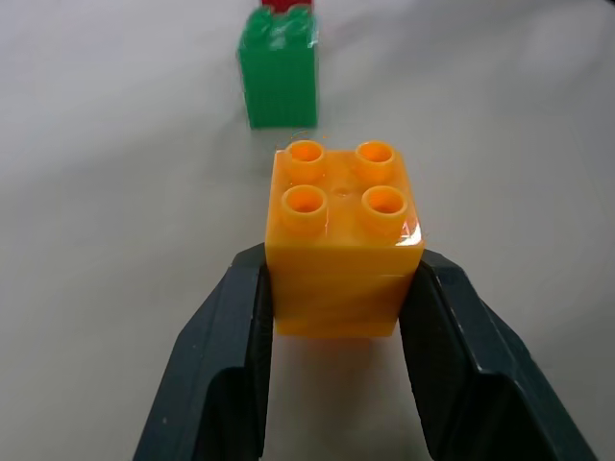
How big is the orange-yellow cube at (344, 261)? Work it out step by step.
True size ≈ 4.8 cm
Edges: (344, 150), (344, 338)
Size in the image = 338 − 150 = 188 px
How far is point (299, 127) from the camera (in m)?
0.18
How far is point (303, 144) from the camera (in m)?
0.10
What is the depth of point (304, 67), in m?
0.16
